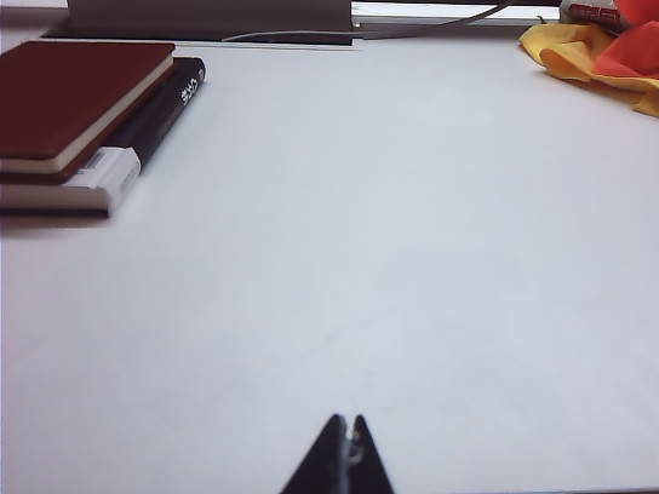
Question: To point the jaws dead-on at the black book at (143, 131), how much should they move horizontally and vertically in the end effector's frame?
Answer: left: 0.190 metres / down: 0.094 metres

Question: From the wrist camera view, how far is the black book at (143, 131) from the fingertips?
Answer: 0.387 metres

